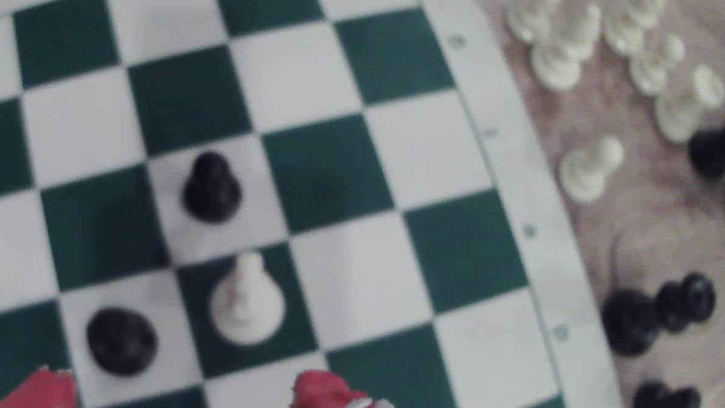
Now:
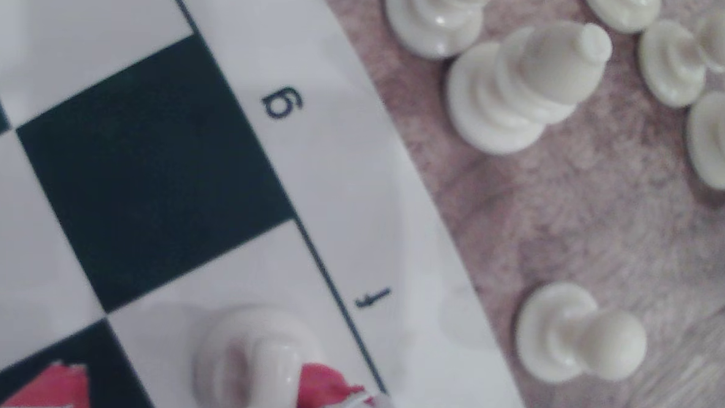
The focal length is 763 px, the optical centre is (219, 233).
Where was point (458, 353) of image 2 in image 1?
[530, 172]
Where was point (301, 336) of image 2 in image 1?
[457, 142]
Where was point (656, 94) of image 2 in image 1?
[638, 88]
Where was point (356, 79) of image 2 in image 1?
[491, 42]
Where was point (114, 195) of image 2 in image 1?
[376, 61]
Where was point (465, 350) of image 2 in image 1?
[534, 172]
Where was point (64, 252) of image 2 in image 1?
[348, 79]
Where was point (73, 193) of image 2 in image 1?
[356, 56]
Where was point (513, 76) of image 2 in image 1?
[562, 35]
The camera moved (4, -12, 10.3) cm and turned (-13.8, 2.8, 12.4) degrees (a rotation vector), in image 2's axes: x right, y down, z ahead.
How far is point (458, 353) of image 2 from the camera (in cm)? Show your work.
In image 1: (530, 172)
Lens distortion: too large to triangulate
Depth by eye ≈ 12.8 cm
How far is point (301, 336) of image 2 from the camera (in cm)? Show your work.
In image 1: (457, 142)
Lens distortion: too large to triangulate
Depth by eye ≈ 12.7 cm
